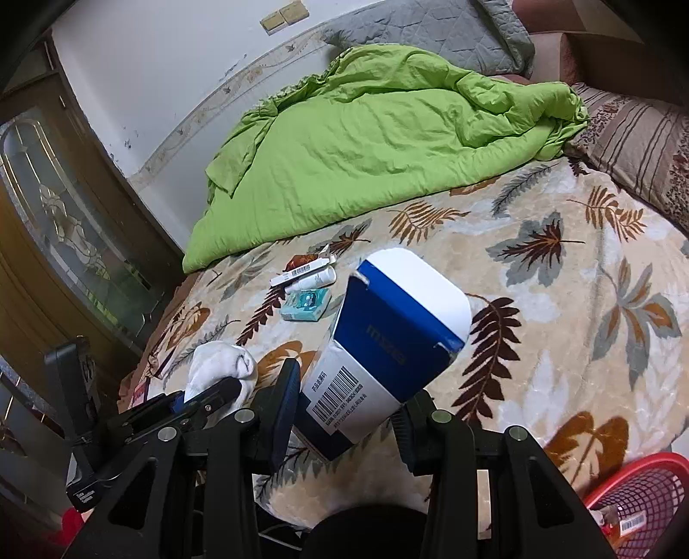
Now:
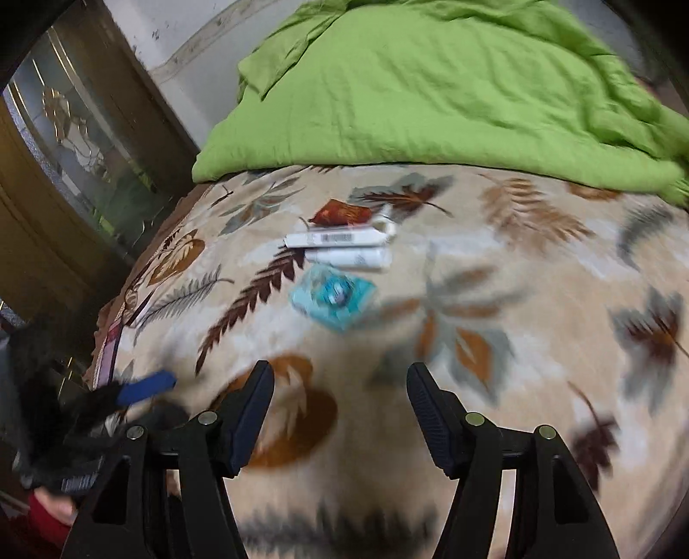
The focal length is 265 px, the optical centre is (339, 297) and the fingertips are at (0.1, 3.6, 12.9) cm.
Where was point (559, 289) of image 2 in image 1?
[443, 251]
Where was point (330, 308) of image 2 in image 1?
[305, 308]
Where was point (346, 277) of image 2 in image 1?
[311, 290]
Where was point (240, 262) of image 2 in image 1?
[242, 309]
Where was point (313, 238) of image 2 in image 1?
[287, 275]
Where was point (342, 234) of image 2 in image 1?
[304, 266]
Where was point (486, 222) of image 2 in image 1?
[393, 237]
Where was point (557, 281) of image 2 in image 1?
[441, 247]
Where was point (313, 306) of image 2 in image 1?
[295, 311]
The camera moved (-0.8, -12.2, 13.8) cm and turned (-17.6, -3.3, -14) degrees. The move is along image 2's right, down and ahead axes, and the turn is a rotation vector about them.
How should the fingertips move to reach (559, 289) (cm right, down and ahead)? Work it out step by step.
Match in image 1: (443, 251)
Lens distortion: noticeable, but triangulation still works here
Corrected for the turn = (443, 251) rotated by (17.6, 3.3, 14) degrees = (492, 191)
Parallax in y = 191 - 289 = -98 px
Pixels from centre = 191 - 297 = -106 px
Depth = (focal length * move down - pixels from centre * move ahead) / parallax = (265 * (-12.2) - (-106) * 13.8) / (-98) = (-3233 - (-1462.8)) / (-98) = -1770.2 / (-98) = 18.1 cm
Right of the camera ≈ 20.1 cm
Down from the camera ≈ -0.7 cm
Offset = (right, down, depth) - fingertips = (20.1, -0.7, 18.1) - (0.1, 3.6, 12.9) = (20.0, -4.3, 5.2) cm
If I closed now, would that point be between the fingertips? no
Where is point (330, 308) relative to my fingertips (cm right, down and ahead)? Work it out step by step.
Match in image 1: (305, 308)
Lens distortion: small
Corrected for the turn = (305, 308) rotated by (17.6, 3.3, 14) degrees = (328, 219)
Parallax in y = 219 - 308 = -89 px
Pixels from centre = 219 - 297 = -78 px
Depth = (focal length * move down - pixels from centre * move ahead) / parallax = (265 * (-12.2) - (-78) * 13.8) / (-89) = (-3233 - (-1076.4)) / (-89) = -2156.6 / (-89) = 24.2 cm
Right of the camera = (x - centre x) * depth / focal length = (330 - 339) * 24.2 / 265 = -0.8 cm
Down from the camera = (y - centre y) * depth / focal length = (308 - 297) * 24.2 / 265 = 1.0 cm
Offset = (right, down, depth) - fingertips = (-0.8, 1.0, 24.2) - (0.1, 3.6, 12.9) = (-0.9, -2.6, 11.3) cm
If I closed now, would that point be between the fingertips? no
